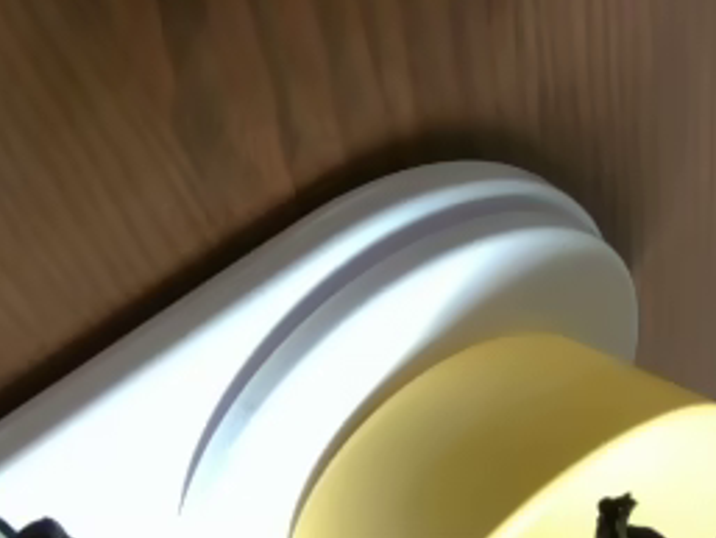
Operator: Taking depth into account, what's the distance between the scale at (288, 355) and the bowl at (508, 525) in cm? Format: JSON
Robot: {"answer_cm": 5.8}
Operator: What distance separates the bowl at (508, 525) from the camera in cm? Format: JSON
Robot: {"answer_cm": 16.3}
Operator: Point (257, 433) is how far from the camera in cm? Format: JSON
Robot: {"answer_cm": 18.9}
